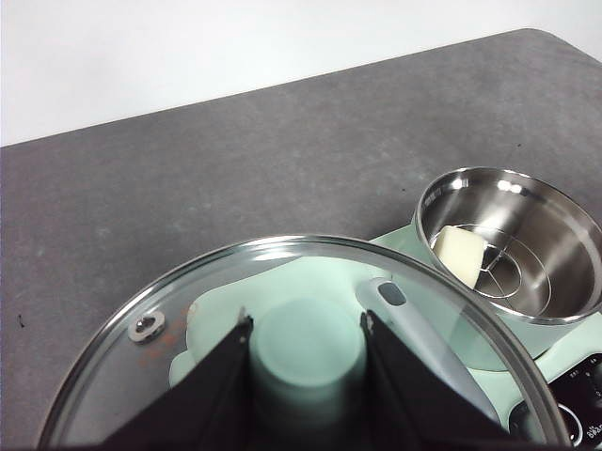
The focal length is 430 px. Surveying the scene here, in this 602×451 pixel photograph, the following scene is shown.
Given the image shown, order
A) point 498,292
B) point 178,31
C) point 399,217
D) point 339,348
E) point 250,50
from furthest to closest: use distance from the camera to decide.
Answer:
point 250,50
point 178,31
point 399,217
point 498,292
point 339,348

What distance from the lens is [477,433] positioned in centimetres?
6.8

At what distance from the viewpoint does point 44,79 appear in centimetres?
53.3

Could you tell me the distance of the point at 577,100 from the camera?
0.745 metres

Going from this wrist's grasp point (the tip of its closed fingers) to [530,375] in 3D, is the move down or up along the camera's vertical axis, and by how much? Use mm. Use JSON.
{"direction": "down", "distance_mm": 23}

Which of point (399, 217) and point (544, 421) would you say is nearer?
point (544, 421)

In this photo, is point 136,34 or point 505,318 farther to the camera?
point 136,34

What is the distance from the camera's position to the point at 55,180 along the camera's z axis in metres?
0.528

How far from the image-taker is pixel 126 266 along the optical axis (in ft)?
1.501

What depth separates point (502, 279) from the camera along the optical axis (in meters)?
0.408

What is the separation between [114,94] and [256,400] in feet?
1.937

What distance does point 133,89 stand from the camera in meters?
0.598

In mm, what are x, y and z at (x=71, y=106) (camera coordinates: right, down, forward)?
(-314, -159, 573)

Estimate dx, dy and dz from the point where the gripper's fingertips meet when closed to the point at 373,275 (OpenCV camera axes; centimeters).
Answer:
(2.8, -0.8, 6.3)

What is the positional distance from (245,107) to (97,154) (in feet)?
0.731

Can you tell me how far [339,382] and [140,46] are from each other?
0.582m

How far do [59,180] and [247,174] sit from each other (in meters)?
0.229

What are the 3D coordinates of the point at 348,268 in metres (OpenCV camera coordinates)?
(0.018, 0.019, 0.188)

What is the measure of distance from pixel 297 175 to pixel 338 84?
0.237 m

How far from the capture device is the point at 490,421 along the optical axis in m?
0.071

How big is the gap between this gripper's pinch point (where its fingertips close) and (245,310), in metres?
0.044

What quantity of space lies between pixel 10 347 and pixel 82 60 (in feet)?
1.154

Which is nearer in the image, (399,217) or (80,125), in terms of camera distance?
(399,217)

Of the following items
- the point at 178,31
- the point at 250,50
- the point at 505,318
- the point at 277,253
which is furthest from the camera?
the point at 250,50

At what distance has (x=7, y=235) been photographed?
18.54 inches

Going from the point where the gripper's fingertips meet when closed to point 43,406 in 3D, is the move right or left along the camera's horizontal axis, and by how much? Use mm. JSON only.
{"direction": "left", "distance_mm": 224}

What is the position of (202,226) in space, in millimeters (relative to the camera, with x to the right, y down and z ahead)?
(-123, 1, 501)
